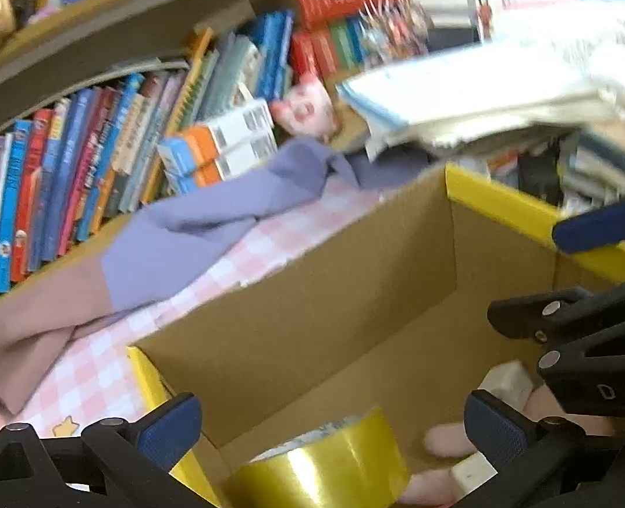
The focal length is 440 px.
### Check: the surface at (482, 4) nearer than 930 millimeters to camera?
Yes.

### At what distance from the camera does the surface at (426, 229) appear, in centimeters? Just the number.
29.9

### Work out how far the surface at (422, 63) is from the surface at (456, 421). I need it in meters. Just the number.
0.457

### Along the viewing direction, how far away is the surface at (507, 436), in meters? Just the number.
0.098

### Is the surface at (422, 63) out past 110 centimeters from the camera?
No.

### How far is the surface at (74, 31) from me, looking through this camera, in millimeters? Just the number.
418

